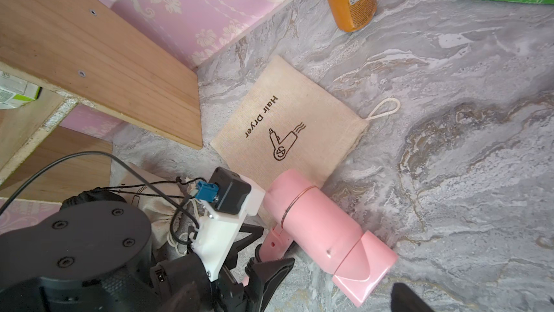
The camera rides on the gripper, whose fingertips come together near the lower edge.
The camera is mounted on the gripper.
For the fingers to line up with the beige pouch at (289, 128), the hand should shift 0.5 centimeters left.
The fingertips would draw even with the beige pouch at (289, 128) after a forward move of 30.2 centimeters.
